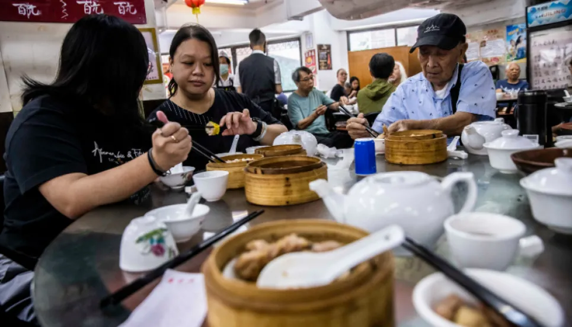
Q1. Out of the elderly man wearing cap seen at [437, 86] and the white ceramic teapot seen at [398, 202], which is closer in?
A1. Should be the white ceramic teapot.

